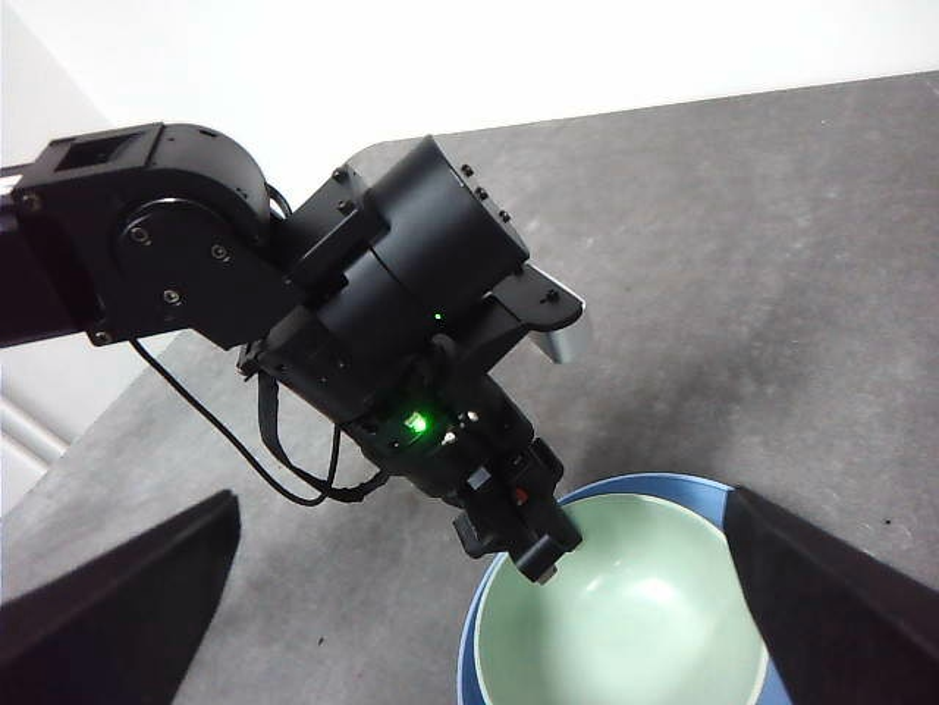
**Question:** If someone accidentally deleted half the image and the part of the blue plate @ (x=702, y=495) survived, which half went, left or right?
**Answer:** left

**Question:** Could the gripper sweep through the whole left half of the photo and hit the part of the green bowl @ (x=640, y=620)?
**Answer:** no

